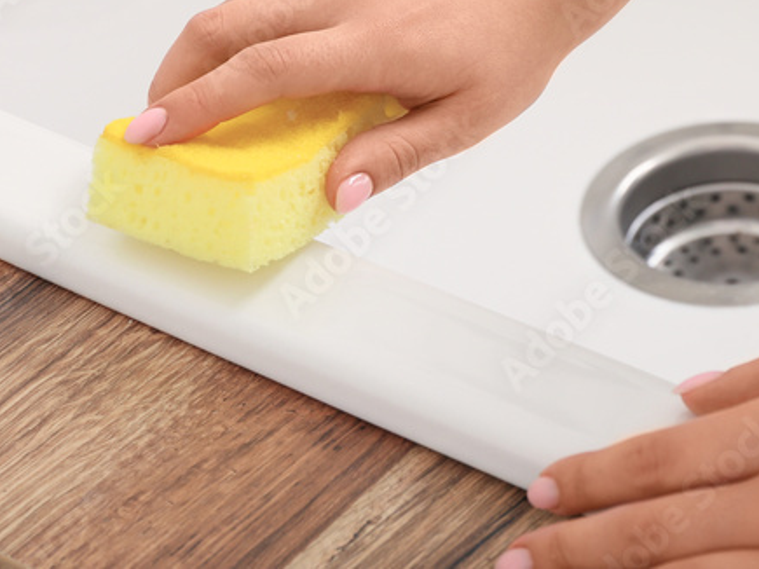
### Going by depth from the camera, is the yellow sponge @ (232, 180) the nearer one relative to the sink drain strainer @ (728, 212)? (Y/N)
Y

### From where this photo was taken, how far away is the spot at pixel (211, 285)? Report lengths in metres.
0.786 metres

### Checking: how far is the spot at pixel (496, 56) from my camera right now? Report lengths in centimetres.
83.3 centimetres

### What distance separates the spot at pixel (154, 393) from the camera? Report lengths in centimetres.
77.1 centimetres

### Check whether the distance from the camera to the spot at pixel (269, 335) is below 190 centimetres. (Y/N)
Y

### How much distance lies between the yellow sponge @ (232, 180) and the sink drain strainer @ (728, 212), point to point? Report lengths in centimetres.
37.3 centimetres

